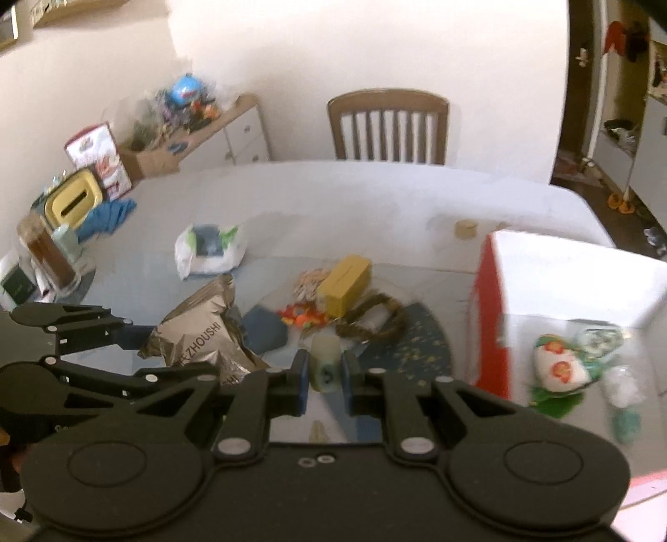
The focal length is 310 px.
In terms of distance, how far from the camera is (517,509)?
0.106 feet

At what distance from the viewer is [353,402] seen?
9.9 cm

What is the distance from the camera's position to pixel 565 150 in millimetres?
2103

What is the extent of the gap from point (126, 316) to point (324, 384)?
396mm

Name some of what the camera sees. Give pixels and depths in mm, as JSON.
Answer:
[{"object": "yellow box", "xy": [348, 279], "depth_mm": 332}, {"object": "small pale cylinder", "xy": [327, 363], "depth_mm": 135}, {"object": "dark blue round mat", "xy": [417, 346], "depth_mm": 304}]

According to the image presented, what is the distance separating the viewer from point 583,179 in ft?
5.971

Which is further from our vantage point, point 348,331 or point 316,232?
point 316,232

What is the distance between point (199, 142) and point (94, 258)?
0.517 metres

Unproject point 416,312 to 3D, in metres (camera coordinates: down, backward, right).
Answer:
(0.030, -0.334, 0.099)

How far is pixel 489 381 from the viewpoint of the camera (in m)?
0.191

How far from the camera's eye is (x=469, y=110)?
3.245ft

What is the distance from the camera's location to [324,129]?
3.946ft

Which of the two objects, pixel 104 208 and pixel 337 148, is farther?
pixel 337 148

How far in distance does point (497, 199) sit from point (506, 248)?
0.269 metres

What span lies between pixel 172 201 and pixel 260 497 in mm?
709

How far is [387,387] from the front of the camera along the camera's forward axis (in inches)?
3.59

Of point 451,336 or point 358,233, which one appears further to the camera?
point 358,233

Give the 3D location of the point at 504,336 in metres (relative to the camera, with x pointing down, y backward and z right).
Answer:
(0.035, -0.184, 0.120)
